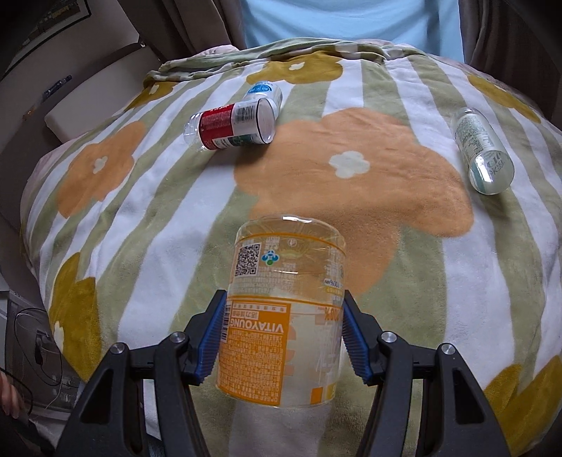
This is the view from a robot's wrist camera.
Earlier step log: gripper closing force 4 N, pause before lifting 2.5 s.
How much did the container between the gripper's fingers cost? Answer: The photo doesn't show a price, so I can't tell what it cost.
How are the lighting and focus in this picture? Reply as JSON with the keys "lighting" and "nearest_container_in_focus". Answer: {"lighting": "soft and somewhat dim indoors", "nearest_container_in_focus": true}
How far from the camera would you say the flowered blanket at [351, 197] is? A rough figure will do. Answer: 19cm
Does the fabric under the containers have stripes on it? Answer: Yes, it does.
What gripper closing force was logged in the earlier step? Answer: 4 N
